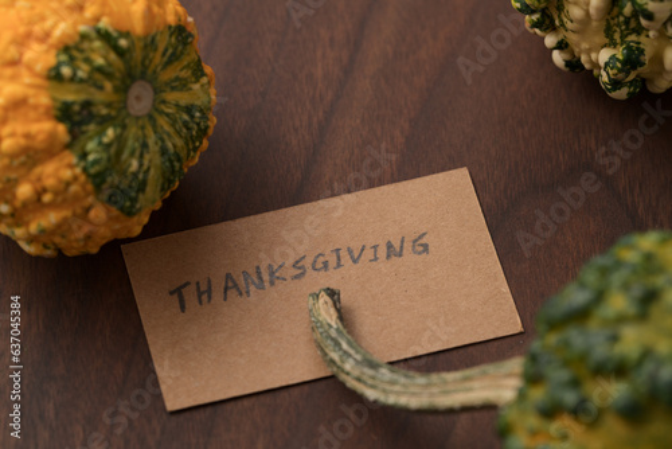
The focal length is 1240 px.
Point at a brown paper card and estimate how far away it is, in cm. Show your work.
Location: (303, 253)
Endpoints: (144, 323), (493, 250)
Apparent span = √((493 − 144)² + (323 − 250)²) = 357 px
Actual span ≈ 8.9 cm
Depth = focal length × actual span ÷ apparent span = 1240 × 8.9 ÷ 357 = 30.9 cm
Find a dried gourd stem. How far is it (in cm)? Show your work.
Location: (405, 381)
Endpoints: (313, 335), (507, 402)
Apparent span = √((507 − 313)² + (402 − 335)²) = 205 px
Actual span ≈ 4.5 cm
Depth = focal length × actual span ÷ apparent span = 1240 × 4.5 ÷ 205 = 27.2 cm
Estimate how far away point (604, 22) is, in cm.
29.7
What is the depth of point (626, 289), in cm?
22.9
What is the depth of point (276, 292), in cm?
30.8
